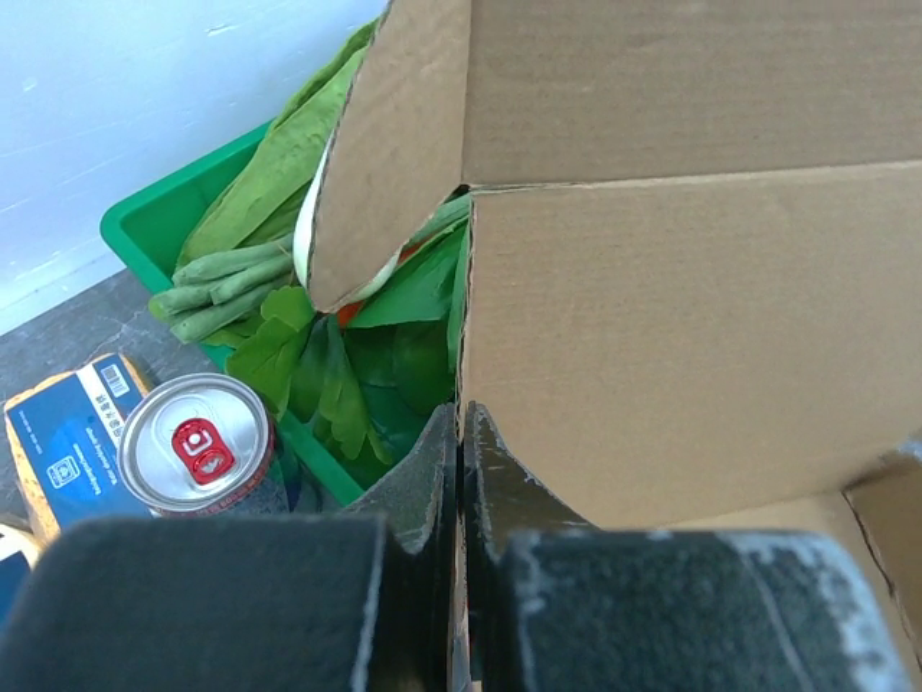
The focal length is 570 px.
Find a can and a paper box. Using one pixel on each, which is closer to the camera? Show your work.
Can: pixel (196, 447), depth ≈ 19.9 cm
Paper box: pixel (693, 173), depth ≈ 14.2 cm
Comparison: 14.2 < 19.9
Closer: paper box
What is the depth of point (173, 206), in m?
0.347
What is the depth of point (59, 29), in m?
0.289
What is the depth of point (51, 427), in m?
0.296
